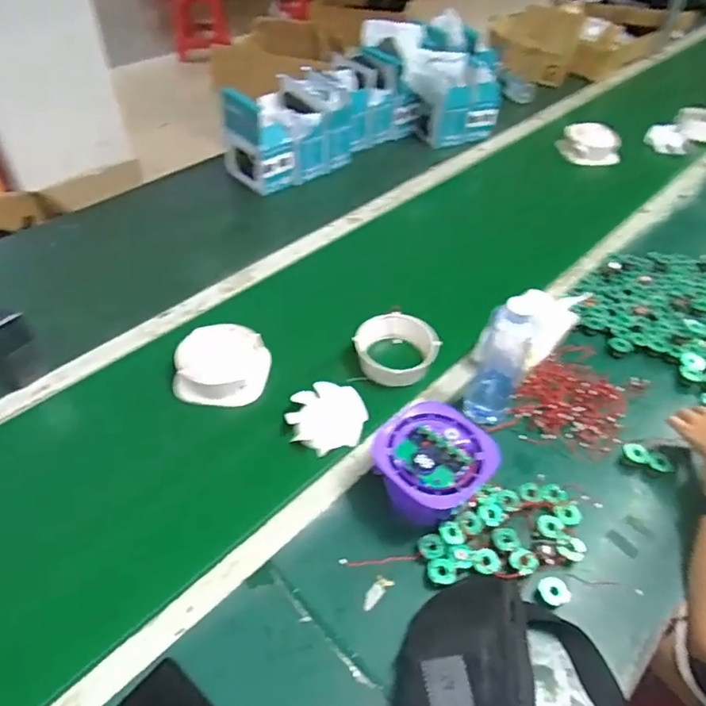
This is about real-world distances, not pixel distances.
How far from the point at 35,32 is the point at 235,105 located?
63.55 inches

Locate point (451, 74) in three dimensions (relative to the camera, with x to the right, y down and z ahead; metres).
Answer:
(0.234, -0.658, 1.306)

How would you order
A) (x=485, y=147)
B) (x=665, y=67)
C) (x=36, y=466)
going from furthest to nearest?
(x=665, y=67) > (x=485, y=147) > (x=36, y=466)

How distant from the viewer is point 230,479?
79.8cm

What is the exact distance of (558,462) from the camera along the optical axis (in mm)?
798

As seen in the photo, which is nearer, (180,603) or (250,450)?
(180,603)

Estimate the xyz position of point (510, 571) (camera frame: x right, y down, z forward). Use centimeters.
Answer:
(19.2, 26.6, 67.3)

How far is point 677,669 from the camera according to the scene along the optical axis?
0.793 metres

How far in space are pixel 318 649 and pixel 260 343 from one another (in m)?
0.446

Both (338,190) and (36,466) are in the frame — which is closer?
(36,466)

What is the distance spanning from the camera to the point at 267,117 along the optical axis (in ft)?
3.852

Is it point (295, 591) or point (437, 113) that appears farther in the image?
point (437, 113)

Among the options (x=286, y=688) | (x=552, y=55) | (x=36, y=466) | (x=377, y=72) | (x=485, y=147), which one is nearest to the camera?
(x=286, y=688)

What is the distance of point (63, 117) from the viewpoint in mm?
2342

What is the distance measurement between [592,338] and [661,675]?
20.56 inches

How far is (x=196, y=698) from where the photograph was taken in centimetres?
58.3

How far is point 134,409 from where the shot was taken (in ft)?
2.707

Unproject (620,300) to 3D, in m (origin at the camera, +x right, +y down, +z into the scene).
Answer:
(0.496, -0.098, 1.024)

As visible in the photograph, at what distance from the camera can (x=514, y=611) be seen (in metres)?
0.600

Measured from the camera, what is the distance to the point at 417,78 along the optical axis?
1314mm

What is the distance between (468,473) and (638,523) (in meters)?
0.256

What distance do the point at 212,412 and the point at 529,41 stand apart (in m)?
1.498

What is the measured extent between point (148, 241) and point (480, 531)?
929 mm
